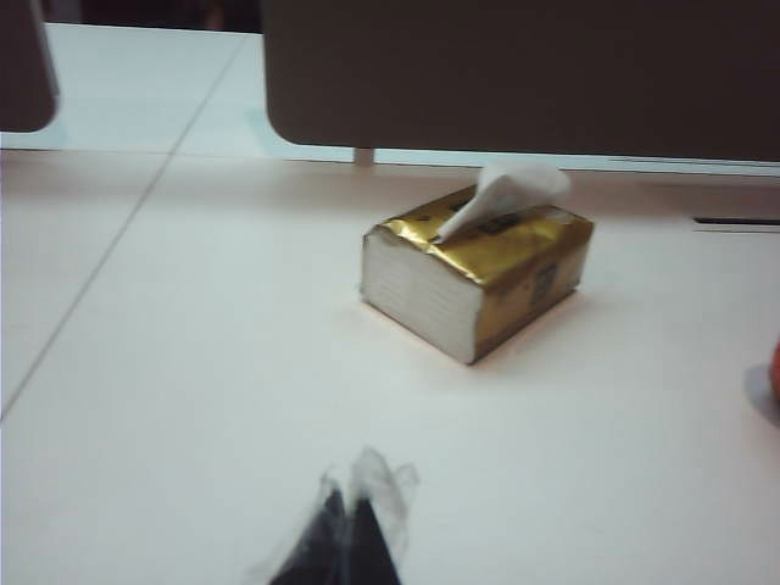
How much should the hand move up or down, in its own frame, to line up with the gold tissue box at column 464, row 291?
7.4 centimetres down
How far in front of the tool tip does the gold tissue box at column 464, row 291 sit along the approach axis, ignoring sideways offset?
~21.5 centimetres
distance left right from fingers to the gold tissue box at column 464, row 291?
4.4 centimetres to the right
